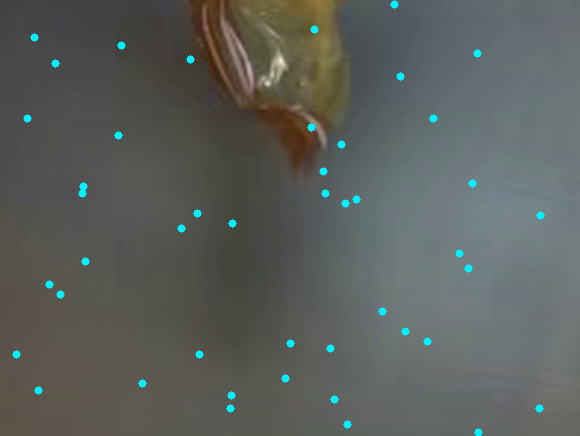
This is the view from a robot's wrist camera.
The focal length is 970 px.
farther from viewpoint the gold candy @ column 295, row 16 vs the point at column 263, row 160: point at column 263, row 160
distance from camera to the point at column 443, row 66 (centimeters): 22.1
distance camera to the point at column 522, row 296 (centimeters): 22.0
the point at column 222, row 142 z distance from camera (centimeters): 22.1
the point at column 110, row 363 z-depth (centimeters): 22.0
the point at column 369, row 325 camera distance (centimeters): 22.0
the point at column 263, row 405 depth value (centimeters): 22.0
